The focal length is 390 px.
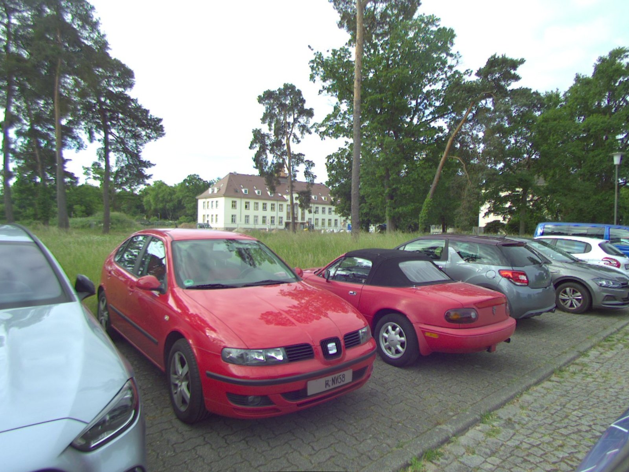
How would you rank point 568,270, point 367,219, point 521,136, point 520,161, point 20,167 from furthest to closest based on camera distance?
1. point 367,219
2. point 521,136
3. point 520,161
4. point 20,167
5. point 568,270

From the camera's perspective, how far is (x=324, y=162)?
76.4 metres

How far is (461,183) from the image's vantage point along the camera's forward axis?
43513 mm

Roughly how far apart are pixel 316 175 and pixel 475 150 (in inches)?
881

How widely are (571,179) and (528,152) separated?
608 centimetres

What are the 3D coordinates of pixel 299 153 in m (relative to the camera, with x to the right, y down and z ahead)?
(-2.14, -11.64, 56.84)

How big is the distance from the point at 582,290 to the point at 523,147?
165 feet

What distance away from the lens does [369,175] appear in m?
47.3

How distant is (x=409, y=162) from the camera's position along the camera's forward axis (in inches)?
1906

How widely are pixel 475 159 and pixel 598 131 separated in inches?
1041

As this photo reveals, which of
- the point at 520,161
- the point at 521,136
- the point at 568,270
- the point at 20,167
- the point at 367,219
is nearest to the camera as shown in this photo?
the point at 568,270

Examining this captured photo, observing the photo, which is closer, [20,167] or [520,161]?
[20,167]

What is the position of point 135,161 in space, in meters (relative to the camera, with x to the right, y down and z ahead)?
(-20.48, -8.20, 44.27)

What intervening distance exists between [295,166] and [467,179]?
83.2ft

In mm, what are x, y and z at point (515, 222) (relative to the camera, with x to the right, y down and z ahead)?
(30876, -2044, 60169)

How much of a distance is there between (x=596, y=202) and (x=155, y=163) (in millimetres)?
57303

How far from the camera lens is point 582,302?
25.6 feet

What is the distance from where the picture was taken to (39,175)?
41482mm

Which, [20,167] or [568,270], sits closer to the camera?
[568,270]

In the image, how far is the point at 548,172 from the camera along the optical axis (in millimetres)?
55725

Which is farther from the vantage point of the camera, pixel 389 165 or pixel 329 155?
pixel 329 155

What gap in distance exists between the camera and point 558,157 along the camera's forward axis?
4789cm

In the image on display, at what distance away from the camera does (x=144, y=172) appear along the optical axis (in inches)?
1707
